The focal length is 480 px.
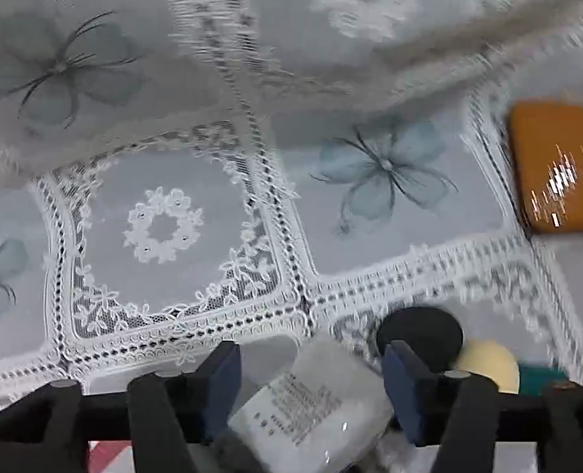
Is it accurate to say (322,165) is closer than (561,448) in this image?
No

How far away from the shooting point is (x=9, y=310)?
0.765 feet

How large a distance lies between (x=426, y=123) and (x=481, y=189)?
4.9cm

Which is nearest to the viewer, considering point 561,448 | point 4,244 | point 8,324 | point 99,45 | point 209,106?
point 561,448

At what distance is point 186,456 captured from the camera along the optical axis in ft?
0.225

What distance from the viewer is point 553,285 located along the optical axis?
0.728 ft

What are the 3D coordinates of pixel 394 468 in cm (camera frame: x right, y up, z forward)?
(4.6, -10.4, 19.4)

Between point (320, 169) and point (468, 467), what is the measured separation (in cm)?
21.0

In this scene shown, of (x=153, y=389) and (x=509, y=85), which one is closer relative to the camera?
(x=153, y=389)

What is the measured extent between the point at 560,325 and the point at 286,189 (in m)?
0.162

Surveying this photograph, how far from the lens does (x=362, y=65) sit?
0.190m

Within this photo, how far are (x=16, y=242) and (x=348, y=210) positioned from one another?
0.641 ft

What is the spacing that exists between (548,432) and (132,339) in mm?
196

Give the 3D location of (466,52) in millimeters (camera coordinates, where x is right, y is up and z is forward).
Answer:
(84, 89, 209)

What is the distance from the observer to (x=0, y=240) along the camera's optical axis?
0.836ft

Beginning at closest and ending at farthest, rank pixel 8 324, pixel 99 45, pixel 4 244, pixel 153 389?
pixel 153 389 < pixel 99 45 < pixel 8 324 < pixel 4 244

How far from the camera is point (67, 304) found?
0.760 ft

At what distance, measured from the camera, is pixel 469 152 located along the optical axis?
258 millimetres

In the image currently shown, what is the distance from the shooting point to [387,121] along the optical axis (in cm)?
25.1

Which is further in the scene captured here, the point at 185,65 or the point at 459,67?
the point at 459,67

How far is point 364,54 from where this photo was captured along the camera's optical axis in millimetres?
183

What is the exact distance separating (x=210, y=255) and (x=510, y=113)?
184 mm

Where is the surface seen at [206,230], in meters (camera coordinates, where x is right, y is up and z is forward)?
(-0.044, 0.003, 0.249)
